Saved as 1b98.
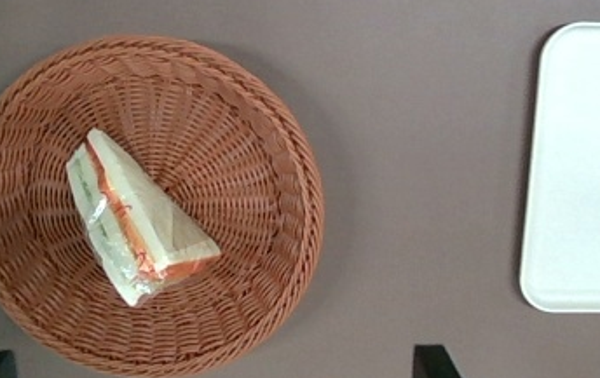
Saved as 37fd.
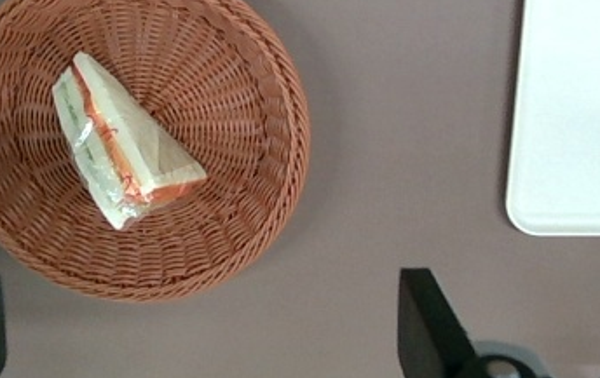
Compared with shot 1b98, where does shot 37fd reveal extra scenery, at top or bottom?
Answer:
Bottom.
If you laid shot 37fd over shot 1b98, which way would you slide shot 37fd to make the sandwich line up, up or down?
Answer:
Down.
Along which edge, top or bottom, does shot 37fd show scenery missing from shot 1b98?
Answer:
Bottom.
